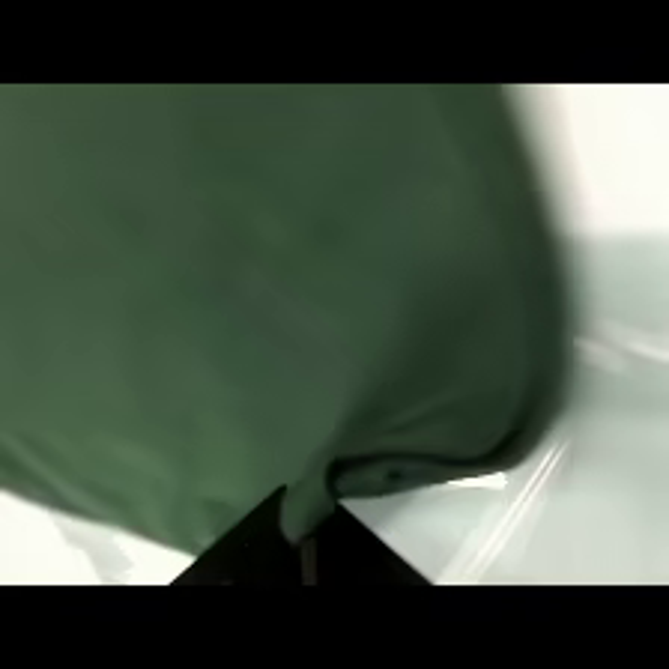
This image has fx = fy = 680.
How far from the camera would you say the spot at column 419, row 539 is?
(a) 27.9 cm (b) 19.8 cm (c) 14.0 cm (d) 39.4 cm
(b)
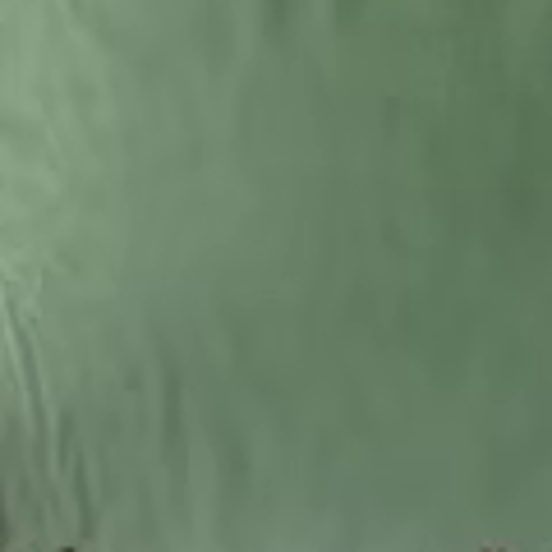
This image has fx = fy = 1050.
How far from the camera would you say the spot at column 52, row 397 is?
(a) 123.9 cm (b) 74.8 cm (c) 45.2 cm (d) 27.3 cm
(c)
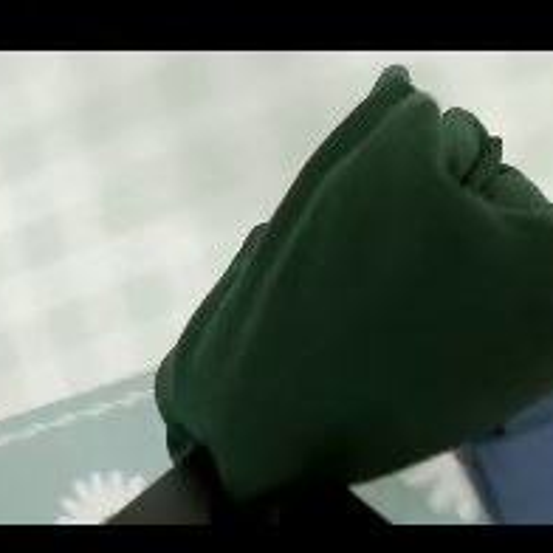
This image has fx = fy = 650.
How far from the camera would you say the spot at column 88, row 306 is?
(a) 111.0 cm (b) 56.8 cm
(b)
